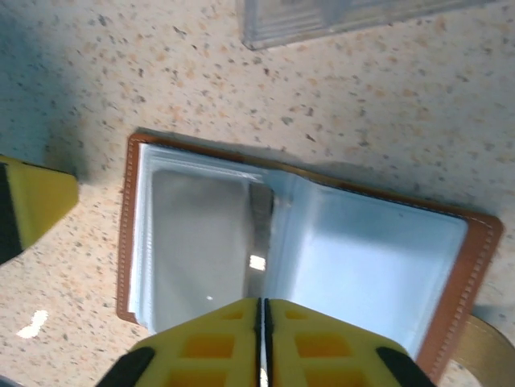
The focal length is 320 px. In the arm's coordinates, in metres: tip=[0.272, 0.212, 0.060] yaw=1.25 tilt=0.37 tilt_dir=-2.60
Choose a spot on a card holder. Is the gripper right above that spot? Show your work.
Card holder: at (362, 266)
Spot straight below the gripper: (291, 257)
Error right in the image ≈ 0.028 m
Error up in the image ≈ 0.000 m
Image right, in the arm's axes = (cos(yaw), sin(yaw)) = (cos(1.25), sin(1.25)) = (0.315, 0.949)
Image up, in the arm's axes = (-sin(yaw), cos(yaw)) = (-0.949, 0.315)
Move = error right × image right + error up × image up = 0.028 × (0.315, 0.949) + 0.000 × (-0.949, 0.315) = (0.009, 0.027) m
New position = tip + move = (0.272, 0.212) + (0.009, 0.027) = (0.281, 0.239) m
Length of the move = √(0.009² + 0.027²) = 0.028 m
Lined up (within 0.02 m)? 0.028 ≥ 0.02, so no
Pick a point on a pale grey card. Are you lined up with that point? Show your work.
Pale grey card: at (201, 234)
Spot straight below the gripper: (291, 257)
Error right in the image ≈ -0.040 m
Error up in the image ≈ 0.008 m
Image right, in the arm's axes = (cos(yaw), sin(yaw)) = (cos(1.25), sin(1.25)) = (0.315, 0.949)
Image up, in the arm's axes = (-sin(yaw), cos(yaw)) = (-0.949, 0.315)
Move = error right × image right + error up × image up = -0.040 × (0.315, 0.949) + 0.008 × (-0.949, 0.315) = (-0.020, -0.035) m
New position = tip + move = (0.272, 0.212) + (-0.020, -0.035) = (0.252, 0.177) m
Length of the move = √((-0.020)² + (-0.035)²) = 0.040 m
Lined up (within 0.02 m)? 0.040 ≥ 0.02, so no
